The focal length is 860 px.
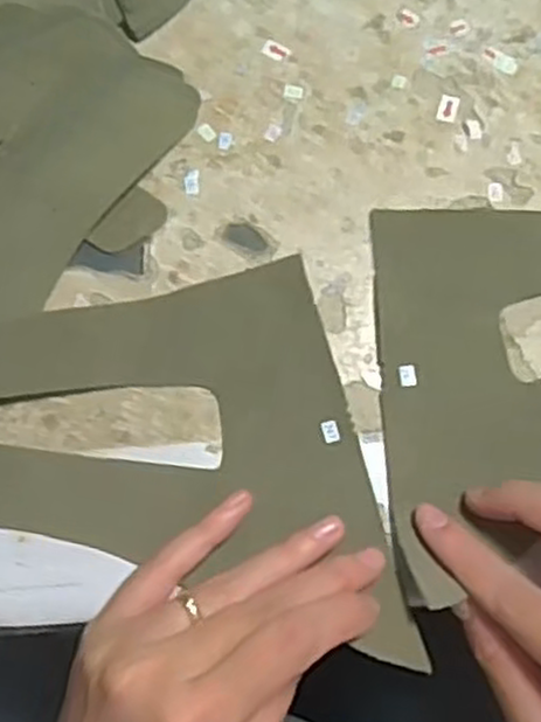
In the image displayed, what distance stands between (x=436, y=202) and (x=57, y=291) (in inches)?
5.96

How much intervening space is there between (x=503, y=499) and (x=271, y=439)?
0.269ft

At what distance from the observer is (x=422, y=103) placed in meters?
0.349

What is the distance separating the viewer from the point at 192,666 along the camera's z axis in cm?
25.7

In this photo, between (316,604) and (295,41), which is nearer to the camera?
(316,604)

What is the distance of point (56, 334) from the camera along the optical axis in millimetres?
322

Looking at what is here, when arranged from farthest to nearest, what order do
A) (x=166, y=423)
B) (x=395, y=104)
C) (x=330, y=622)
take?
(x=395, y=104), (x=166, y=423), (x=330, y=622)

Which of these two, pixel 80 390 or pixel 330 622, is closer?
pixel 330 622

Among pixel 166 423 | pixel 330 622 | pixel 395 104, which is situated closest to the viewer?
pixel 330 622

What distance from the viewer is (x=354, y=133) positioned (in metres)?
0.345

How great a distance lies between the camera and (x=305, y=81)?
1.148 feet

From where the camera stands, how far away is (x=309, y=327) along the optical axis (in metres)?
0.324

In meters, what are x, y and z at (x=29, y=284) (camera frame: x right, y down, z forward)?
(-0.092, -0.029, 0.323)

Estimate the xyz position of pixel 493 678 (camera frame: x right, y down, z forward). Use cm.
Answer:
(7.2, 10.3, 29.0)

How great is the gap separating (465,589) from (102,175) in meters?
0.200

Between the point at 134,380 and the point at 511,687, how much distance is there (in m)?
0.164

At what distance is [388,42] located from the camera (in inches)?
14.00

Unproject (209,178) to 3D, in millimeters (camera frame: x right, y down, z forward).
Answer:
(-24, -72, 339)

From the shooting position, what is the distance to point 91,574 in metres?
0.302

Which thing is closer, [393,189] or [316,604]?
[316,604]

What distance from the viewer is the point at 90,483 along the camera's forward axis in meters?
0.310

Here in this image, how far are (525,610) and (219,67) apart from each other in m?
0.234

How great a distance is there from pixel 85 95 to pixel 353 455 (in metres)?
0.173
